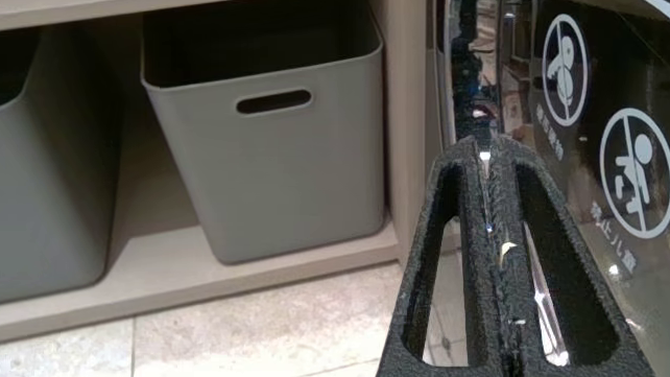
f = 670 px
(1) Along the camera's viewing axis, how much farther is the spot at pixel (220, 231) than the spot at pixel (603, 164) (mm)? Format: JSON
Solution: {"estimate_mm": 585}
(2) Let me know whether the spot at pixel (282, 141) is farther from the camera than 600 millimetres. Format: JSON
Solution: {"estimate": true}
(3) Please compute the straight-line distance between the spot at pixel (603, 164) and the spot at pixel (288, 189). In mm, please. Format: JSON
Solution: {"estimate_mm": 576}
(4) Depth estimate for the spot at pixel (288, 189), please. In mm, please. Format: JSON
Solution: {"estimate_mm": 838}
